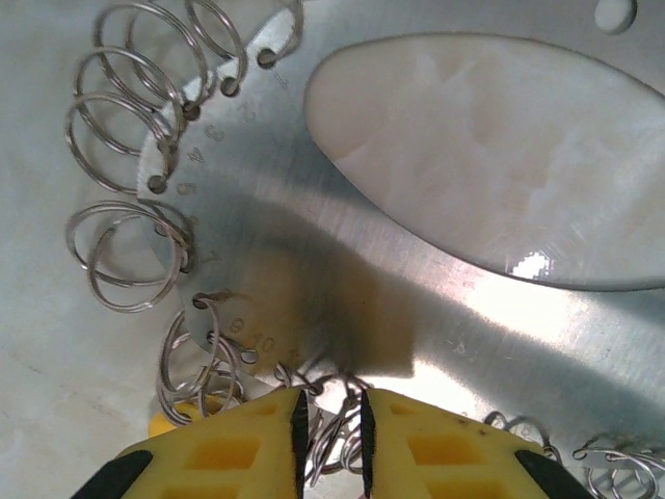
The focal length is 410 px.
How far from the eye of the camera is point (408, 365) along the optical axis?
107 millimetres

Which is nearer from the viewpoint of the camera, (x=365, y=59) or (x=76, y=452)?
(x=365, y=59)

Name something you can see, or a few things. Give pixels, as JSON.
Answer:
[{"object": "keyring", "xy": [185, 255]}]

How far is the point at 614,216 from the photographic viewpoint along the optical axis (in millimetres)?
99

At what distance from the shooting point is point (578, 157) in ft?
0.31

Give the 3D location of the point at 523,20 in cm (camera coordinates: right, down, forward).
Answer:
(4.1, -5.0, 8.7)

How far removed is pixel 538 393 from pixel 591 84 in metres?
0.08

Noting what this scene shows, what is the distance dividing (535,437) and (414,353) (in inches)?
1.78

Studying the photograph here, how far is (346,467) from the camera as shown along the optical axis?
0.11 metres

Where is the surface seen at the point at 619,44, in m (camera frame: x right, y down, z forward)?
(0.063, -0.046, 0.089)

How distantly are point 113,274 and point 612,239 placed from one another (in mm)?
123

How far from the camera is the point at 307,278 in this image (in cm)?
10.1

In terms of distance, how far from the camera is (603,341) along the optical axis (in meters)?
0.11

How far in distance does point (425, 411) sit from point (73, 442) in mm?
97

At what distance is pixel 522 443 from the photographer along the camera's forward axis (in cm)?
6.6

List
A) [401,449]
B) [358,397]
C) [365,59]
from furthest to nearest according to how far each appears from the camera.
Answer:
[358,397], [365,59], [401,449]

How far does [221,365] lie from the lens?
0.11m
